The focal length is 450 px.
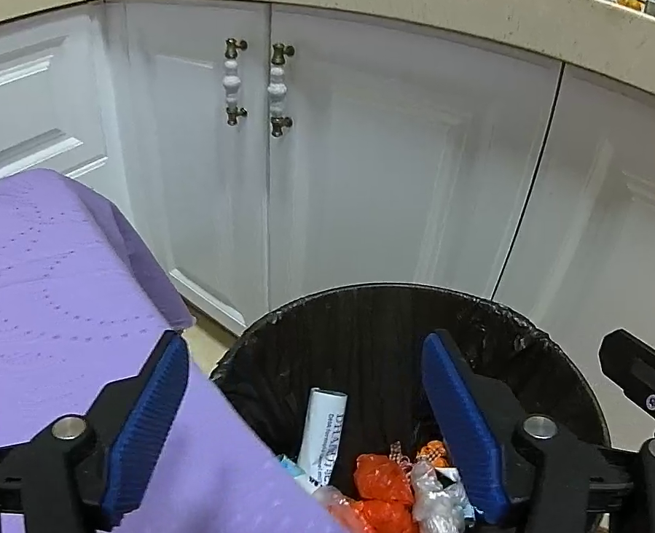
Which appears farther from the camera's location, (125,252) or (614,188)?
(125,252)

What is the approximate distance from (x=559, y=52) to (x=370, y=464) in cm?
36.7

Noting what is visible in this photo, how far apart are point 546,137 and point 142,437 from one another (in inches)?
16.20

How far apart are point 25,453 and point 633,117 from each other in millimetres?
437

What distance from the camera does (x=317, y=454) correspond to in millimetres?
346

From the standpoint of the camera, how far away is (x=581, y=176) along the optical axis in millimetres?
370

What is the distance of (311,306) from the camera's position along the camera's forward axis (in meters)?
0.348

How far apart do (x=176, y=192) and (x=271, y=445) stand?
565 mm

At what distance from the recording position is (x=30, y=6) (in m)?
0.509

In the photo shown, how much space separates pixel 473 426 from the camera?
83 mm

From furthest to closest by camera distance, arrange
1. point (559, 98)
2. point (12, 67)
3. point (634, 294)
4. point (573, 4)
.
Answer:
point (12, 67)
point (634, 294)
point (559, 98)
point (573, 4)

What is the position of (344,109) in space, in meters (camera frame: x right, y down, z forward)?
(0.020, -0.178, 0.492)

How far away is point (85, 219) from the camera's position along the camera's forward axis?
0.290m

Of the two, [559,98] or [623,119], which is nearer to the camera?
[623,119]

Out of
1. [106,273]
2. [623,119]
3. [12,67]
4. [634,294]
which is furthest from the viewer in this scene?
[12,67]

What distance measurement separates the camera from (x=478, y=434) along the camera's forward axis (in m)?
0.080

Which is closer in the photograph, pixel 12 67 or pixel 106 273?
pixel 106 273

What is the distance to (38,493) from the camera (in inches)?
2.20

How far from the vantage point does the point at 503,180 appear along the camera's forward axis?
0.424 meters

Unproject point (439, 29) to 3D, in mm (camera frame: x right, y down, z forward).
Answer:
(109, -222, 375)

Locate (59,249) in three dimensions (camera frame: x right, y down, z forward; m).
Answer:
(-0.174, -0.008, 0.256)

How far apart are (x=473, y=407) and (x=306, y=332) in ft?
0.889

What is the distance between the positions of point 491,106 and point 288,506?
1.248 feet
